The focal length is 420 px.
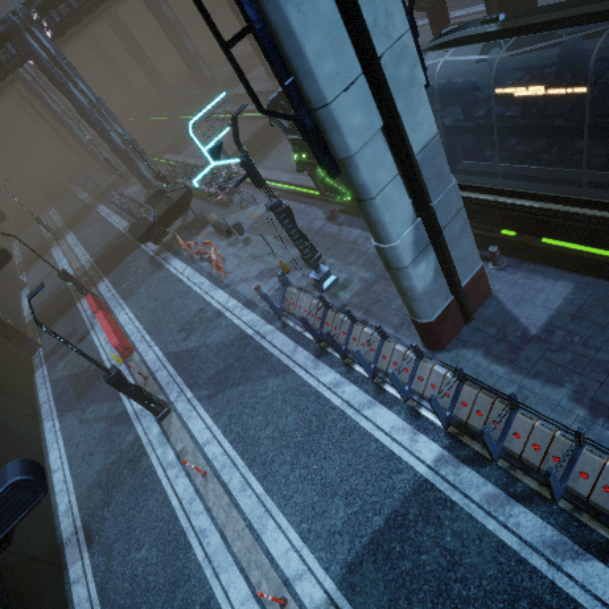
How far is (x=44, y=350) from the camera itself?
75.6 feet

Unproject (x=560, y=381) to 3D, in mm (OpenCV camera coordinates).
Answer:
(5310, 1600, 8671)

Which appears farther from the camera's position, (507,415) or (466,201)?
(466,201)

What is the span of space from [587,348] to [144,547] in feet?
39.0

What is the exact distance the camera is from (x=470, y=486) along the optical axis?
8.18 meters

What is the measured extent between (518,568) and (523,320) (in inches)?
210

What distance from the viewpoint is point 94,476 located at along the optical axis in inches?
553

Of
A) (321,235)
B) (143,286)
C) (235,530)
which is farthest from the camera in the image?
(143,286)

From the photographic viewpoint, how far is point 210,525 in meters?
10.6

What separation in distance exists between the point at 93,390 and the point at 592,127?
61.0 ft

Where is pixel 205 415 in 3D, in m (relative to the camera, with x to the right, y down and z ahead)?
(-3.15, 3.55, 13.31)

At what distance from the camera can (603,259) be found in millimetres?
11055

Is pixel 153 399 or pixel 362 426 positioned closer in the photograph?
pixel 362 426

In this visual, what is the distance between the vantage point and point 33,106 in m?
49.6

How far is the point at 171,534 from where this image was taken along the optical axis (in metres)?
10.9

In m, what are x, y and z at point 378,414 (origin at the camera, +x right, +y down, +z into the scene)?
(1.82, 2.71, 10.27)

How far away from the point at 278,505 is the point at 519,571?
17.2 ft

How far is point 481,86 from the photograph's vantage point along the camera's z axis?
11.7 meters

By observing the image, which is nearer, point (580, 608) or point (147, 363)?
point (580, 608)

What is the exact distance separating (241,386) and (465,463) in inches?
285

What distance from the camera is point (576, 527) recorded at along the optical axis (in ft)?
22.8

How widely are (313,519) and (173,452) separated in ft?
18.5

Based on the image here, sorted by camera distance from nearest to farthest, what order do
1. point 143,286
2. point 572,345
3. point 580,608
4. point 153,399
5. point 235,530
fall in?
point 580,608 → point 572,345 → point 235,530 → point 153,399 → point 143,286
